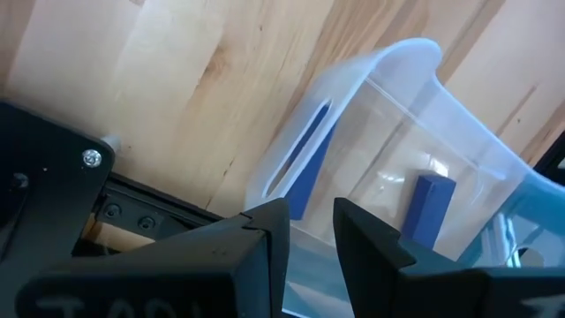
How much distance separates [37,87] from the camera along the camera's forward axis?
0.15m

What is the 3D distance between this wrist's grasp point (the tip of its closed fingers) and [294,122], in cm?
9.2

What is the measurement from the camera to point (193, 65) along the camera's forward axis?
0.551ft

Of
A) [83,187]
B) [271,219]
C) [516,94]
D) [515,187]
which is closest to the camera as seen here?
[271,219]

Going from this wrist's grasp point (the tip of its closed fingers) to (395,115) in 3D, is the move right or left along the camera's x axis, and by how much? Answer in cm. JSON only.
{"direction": "right", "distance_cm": 7.0}

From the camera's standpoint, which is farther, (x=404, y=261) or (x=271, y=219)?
(x=271, y=219)

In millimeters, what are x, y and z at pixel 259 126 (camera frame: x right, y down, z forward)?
(-17, -23, 189)

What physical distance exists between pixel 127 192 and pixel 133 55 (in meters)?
0.08

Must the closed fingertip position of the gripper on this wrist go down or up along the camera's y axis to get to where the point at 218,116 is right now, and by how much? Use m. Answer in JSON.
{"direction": "up", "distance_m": 0.048}

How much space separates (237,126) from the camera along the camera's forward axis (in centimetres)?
18.5

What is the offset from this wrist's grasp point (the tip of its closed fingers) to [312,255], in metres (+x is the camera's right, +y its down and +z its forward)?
(0.012, 0.057, 0.123)

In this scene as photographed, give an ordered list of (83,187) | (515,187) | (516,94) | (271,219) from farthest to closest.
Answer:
(515,187) → (516,94) → (83,187) → (271,219)

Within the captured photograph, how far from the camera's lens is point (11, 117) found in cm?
13.9

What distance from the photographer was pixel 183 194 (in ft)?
0.63

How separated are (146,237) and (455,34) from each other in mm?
244

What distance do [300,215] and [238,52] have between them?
0.371 feet

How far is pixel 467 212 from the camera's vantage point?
0.832 ft

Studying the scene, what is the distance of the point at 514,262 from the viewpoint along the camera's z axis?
24.1 centimetres

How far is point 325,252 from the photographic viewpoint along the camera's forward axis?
23.4 centimetres

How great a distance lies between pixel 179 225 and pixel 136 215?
0.085ft

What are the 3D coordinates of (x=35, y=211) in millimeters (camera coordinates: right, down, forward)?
(-134, 27, 152)

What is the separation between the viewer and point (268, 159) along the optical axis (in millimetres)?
197

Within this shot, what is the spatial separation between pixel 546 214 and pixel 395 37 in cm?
24.1

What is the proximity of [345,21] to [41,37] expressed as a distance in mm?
169

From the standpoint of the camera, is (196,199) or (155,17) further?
(196,199)

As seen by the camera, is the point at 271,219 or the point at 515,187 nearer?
the point at 271,219

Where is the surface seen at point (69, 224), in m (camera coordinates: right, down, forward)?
(-0.120, 0.035, 0.158)
